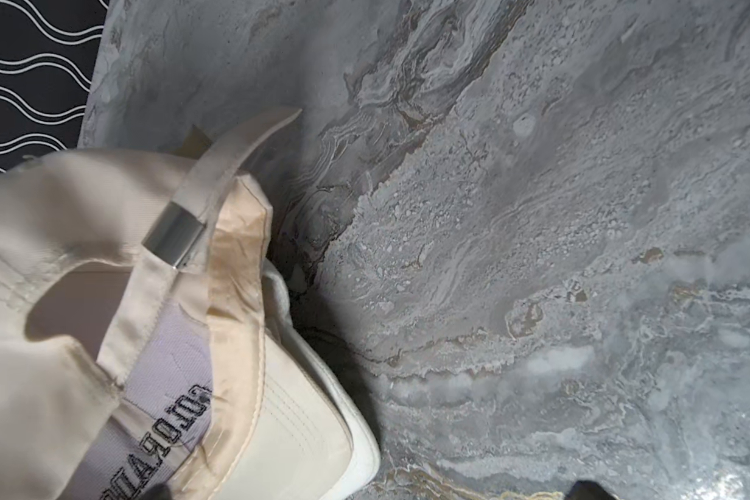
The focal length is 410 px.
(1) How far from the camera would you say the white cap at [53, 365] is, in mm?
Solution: about 170 millimeters
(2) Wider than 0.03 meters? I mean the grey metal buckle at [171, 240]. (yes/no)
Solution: no
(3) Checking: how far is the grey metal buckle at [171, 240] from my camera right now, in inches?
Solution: about 6.9 inches
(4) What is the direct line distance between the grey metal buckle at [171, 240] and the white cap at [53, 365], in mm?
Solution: about 68 millimeters
